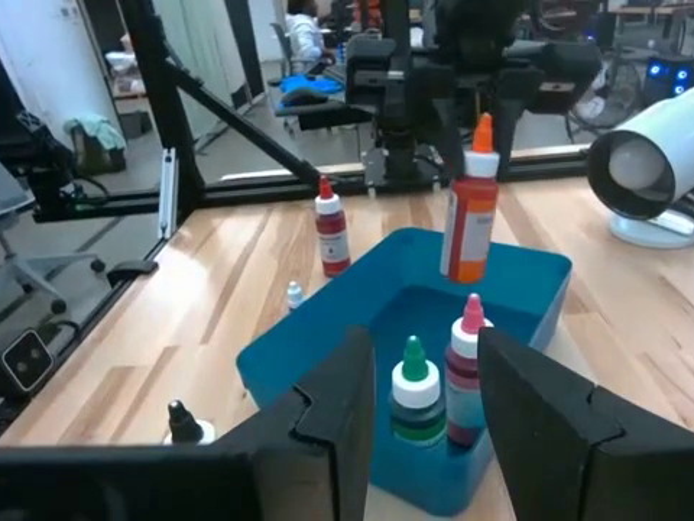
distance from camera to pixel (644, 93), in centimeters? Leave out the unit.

363.7

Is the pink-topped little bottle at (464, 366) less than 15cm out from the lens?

no

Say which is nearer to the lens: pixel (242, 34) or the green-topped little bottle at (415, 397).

green-topped little bottle at (415, 397)

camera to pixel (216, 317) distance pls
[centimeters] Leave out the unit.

52.5

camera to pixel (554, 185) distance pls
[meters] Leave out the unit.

0.740

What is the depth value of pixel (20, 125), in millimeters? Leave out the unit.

778

